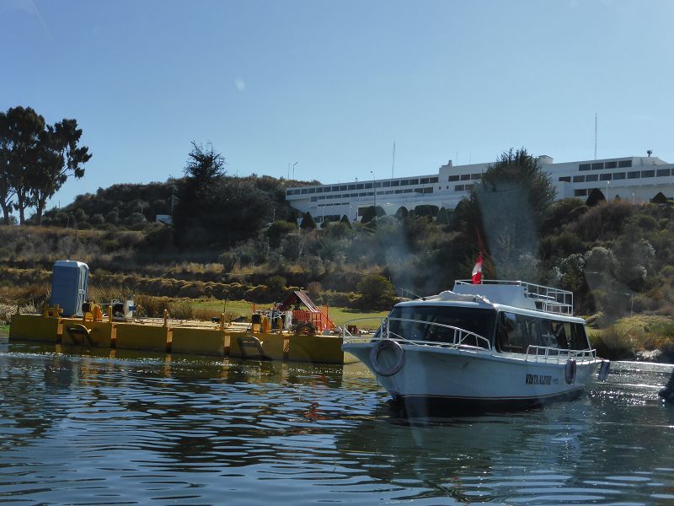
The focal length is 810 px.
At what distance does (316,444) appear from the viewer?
13469 mm

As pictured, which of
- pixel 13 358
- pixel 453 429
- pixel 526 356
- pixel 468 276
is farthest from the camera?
pixel 468 276

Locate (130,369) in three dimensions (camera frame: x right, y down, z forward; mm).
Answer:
(-6057, 3417, 23719)

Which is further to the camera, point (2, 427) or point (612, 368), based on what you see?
point (612, 368)

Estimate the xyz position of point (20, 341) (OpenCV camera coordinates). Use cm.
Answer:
(-1217, 342, 3116)

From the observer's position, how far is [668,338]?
1444 inches

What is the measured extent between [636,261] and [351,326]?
87.8 feet

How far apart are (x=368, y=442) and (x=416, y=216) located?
6173 centimetres

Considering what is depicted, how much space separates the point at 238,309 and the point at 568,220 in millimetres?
34700

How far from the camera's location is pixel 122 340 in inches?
1194

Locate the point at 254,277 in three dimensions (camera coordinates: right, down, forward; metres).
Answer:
(-6.13, 1.77, 59.78)

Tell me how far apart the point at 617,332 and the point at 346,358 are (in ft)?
48.9

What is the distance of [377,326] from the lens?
39.2 metres

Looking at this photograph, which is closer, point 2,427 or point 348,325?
point 2,427

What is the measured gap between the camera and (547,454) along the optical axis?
45.2ft

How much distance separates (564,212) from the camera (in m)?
70.3

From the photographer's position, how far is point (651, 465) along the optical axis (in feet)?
42.6

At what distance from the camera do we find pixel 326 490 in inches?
404

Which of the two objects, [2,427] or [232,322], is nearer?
[2,427]

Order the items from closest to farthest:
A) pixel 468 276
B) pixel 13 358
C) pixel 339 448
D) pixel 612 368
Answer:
1. pixel 339 448
2. pixel 13 358
3. pixel 612 368
4. pixel 468 276

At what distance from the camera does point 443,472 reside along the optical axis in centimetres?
1173

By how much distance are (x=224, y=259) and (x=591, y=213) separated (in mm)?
31353

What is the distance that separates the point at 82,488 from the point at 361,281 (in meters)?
42.8
